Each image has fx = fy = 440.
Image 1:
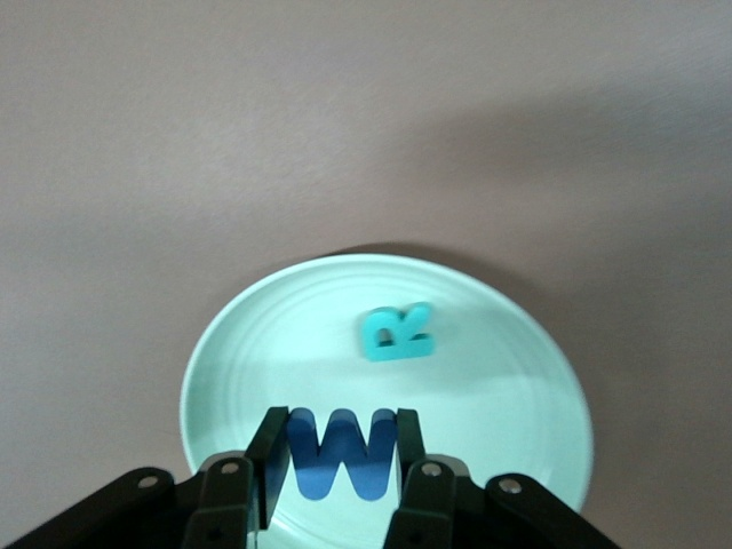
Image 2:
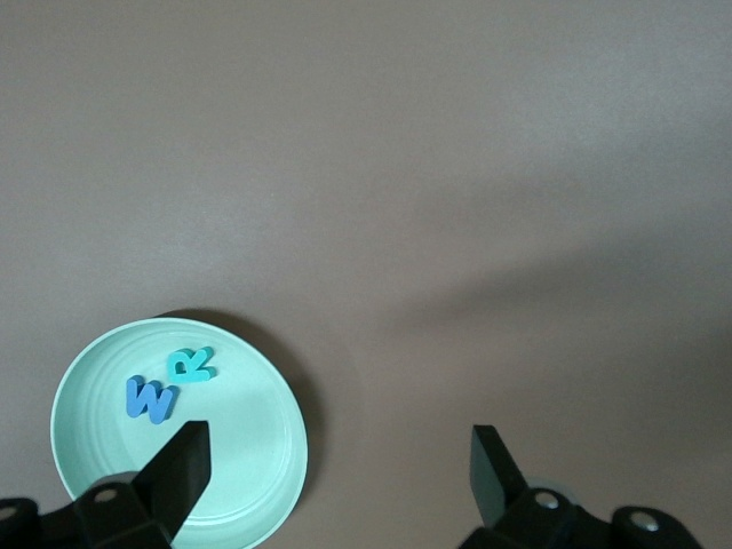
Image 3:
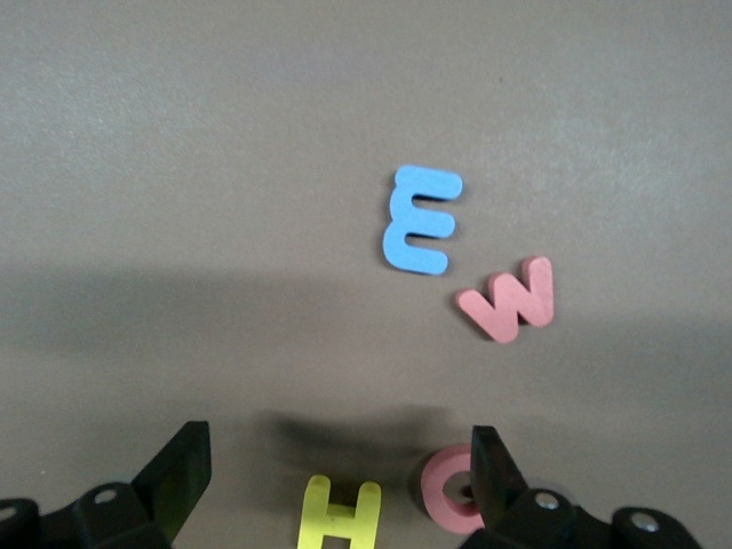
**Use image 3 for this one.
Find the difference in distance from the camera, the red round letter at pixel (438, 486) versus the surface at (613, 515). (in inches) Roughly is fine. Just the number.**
3

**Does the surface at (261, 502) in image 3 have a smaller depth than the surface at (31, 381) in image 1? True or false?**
true

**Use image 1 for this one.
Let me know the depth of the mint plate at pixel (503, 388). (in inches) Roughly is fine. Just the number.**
9

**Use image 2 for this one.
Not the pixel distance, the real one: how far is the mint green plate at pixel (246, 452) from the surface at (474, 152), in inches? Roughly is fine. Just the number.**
11

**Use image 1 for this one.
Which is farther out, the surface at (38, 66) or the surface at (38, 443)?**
surface at (38, 443)

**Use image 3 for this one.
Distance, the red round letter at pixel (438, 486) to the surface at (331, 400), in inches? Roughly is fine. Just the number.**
2

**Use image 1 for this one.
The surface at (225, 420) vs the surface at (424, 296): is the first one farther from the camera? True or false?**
true

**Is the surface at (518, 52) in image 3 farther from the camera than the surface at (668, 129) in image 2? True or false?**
false

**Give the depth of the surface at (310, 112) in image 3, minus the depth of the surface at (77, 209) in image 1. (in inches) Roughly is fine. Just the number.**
-3

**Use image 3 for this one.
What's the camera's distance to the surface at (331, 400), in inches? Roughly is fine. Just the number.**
7

